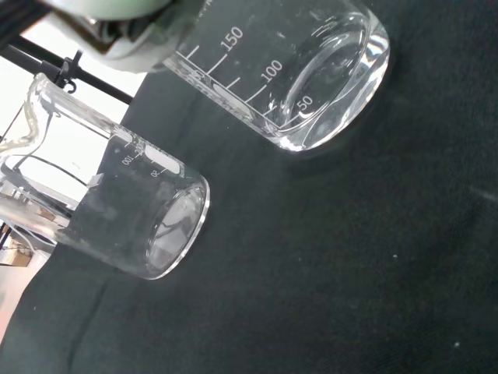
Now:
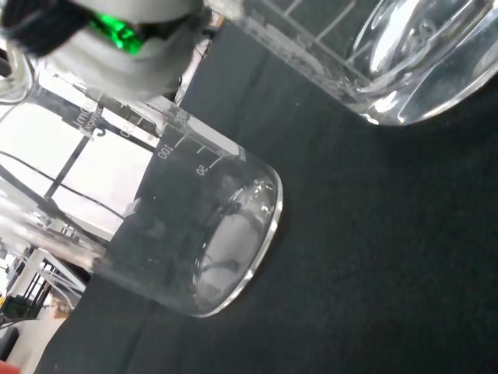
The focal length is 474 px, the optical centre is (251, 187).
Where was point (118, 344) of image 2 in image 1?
[87, 293]
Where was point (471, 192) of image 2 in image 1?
[301, 219]
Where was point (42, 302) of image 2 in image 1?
[2, 244]
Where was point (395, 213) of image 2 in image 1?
[268, 225]
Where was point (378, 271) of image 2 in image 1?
[253, 259]
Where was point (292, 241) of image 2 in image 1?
[213, 232]
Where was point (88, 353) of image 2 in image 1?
[61, 299]
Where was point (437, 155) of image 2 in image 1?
[293, 191]
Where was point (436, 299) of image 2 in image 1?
[274, 279]
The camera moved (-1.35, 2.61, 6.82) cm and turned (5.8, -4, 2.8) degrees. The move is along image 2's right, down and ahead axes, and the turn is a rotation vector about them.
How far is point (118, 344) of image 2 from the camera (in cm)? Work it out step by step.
Same point in image 1: (87, 293)
Lens distortion: small
With the camera's turn undone = (87, 293) rotated by (-5.8, 4, -2.8) degrees = (126, 349)
Disparity in x = 126 − 118 = 8 px, too small to triangulate
Depth ≈ 25.0 cm
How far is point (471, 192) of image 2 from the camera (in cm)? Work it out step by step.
Same point in image 1: (301, 219)
Lens distortion: small
With the camera's turn undone = (301, 219) rotated by (-5.8, 4, -2.8) degrees = (338, 265)
Disparity in x = 338 − 471 = -133 px
Pixels from centre = 338 − 251 = 87 px
Depth = (focal length × move right − pixels from centre × move ahead) / disparity = (474 × (-1.35) − 87 × 6.82) / (-133) = (-639.9 − 593.34) / (-133) = -1233.24 / (-133) = 9.3 cm
